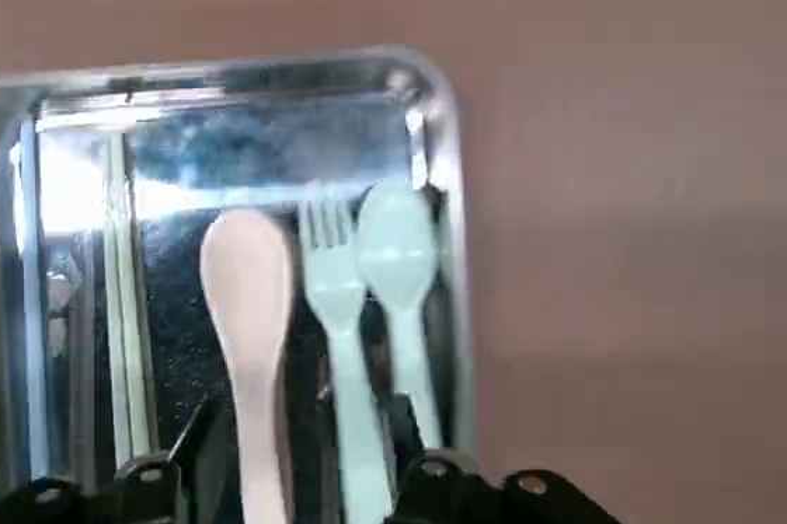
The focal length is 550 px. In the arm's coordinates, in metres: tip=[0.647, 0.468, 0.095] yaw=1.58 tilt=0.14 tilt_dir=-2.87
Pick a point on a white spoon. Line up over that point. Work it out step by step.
White spoon: at (246, 257)
Going straight down, the gripper lands at: (327, 357)
Error right in the image ≈ -0.031 m
Error up in the image ≈ 0.043 m
Image right, in the arm's axes = (cos(yaw), sin(yaw)) = (cos(1.58), sin(1.58)) = (-0.009, 1.000)
Image up, in the arm's axes = (-sin(yaw), cos(yaw)) = (-1.000, -0.009)
Move = error right × image right + error up × image up = -0.031 × (-0.009, 1.000) + 0.043 × (-1.000, -0.009) = (-0.043, -0.031) m
New position = tip + move = (0.647, 0.468) + (-0.043, -0.031) = (0.604, 0.437) m
Distance to move = √((-0.043)² + (-0.031)²) = 0.053 m
Already lined up (within 0.02 m)? 0.053 ≥ 0.02, so no
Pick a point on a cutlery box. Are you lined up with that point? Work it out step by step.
Cutlery box: at (246, 132)
Going straight down, the gripper lands at: (327, 357)
Error right in the image ≈ -0.035 m
Error up in the image ≈ 0.098 m
Image right, in the arm's axes = (cos(yaw), sin(yaw)) = (cos(1.58), sin(1.58)) = (-0.009, 1.000)
Image up, in the arm's axes = (-sin(yaw), cos(yaw)) = (-1.000, -0.009)
Move = error right × image right + error up × image up = -0.035 × (-0.009, 1.000) + 0.098 × (-1.000, -0.009) = (-0.098, -0.036) m
New position = tip + move = (0.647, 0.468) + (-0.098, -0.036) = (0.549, 0.432) m
Distance to move = √((-0.098)² + (-0.036)²) = 0.104 m
Lined up (within 0.02 m)? 0.104 ≥ 0.02, so no
